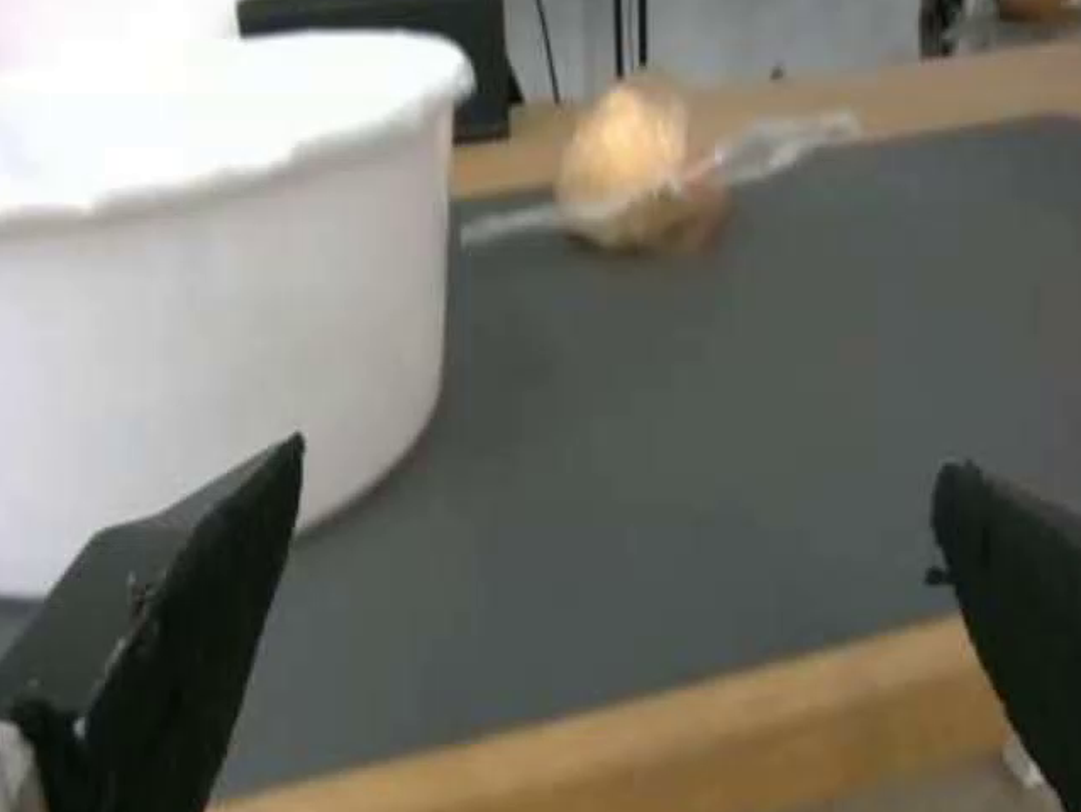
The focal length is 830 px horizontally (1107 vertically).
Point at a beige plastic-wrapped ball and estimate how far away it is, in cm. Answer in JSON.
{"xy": [629, 150], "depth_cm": 41.8}
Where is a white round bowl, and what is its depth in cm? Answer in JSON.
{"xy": [53, 294], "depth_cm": 19.0}
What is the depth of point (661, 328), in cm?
35.7
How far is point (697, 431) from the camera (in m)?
0.290
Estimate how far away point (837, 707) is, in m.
0.203
